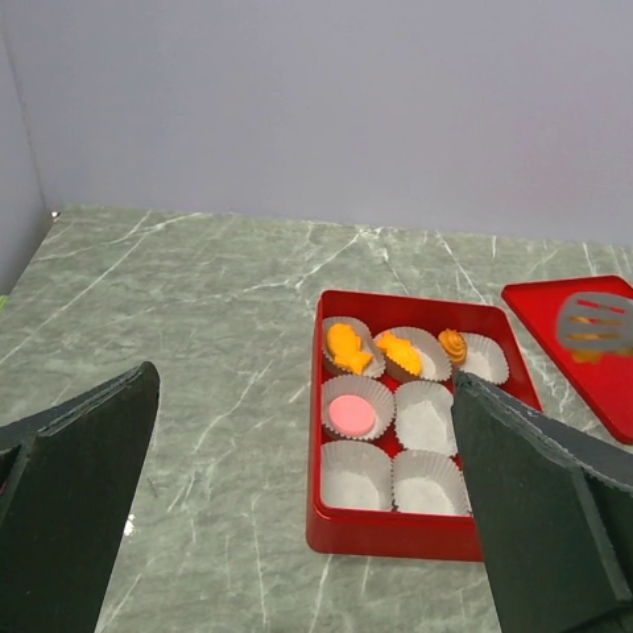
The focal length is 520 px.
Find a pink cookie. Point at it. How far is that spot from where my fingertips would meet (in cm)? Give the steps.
Where the fingertips would meet: pixel (303, 381), depth ≈ 14.9 cm
Pink cookie: pixel (352, 412), depth ≈ 49.0 cm
Forward = object depth − fingertip depth = 49.0 − 14.9 = 34.1 cm
Right of the fingertips ≈ 3.3 cm
Down from the fingertips ≈ 7.0 cm
Distance = √(forward² + right² + down²) = √(34.1² + 3.3² + 7.0²) = 35.0 cm
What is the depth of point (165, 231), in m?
0.689
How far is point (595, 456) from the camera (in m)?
0.085
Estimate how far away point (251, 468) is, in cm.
44.2
